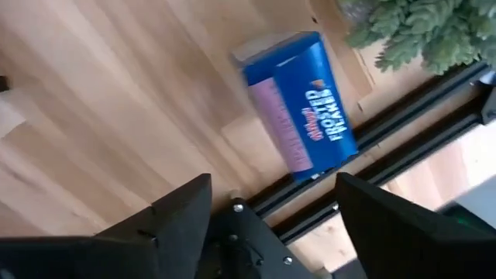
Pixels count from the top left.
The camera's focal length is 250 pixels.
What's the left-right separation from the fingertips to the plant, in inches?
right 3.8 inches
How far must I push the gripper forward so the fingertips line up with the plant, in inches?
2.3 inches
